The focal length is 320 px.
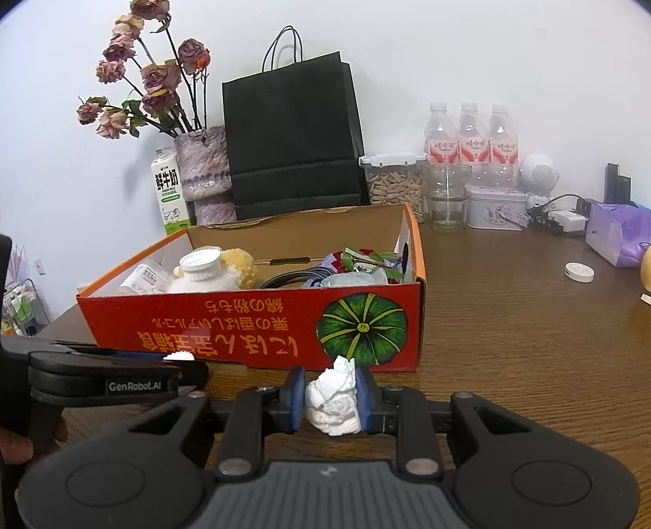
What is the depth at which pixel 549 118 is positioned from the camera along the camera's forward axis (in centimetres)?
49.1

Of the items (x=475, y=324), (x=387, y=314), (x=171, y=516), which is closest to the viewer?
(x=171, y=516)

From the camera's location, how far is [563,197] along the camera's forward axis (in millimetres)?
530

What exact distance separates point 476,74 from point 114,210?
107.6cm

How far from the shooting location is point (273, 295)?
7.92 inches

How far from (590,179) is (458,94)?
0.35 meters

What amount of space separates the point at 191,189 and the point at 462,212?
1.757ft

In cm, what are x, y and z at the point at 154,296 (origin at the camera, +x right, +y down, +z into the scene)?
(-13.3, 2.2, 22.2)

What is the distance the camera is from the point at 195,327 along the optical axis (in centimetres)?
22.8

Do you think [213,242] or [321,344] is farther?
[213,242]

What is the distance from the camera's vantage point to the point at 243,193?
2.024ft

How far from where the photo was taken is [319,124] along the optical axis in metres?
0.53

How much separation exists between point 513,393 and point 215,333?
218 millimetres

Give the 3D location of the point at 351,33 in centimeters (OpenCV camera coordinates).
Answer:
(5.1, -48.8, 53.8)

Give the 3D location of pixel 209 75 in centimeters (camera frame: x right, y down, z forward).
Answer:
(-28.0, -46.8, 64.0)

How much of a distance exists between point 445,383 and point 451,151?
1.555ft

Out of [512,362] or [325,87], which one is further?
[325,87]

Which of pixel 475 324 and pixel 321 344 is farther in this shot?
pixel 475 324

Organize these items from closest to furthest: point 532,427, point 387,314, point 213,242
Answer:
point 532,427
point 387,314
point 213,242

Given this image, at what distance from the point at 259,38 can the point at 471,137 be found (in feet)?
1.66

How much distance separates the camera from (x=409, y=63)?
537 millimetres

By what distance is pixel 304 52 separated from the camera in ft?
1.90

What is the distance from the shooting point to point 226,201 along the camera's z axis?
65.8 cm
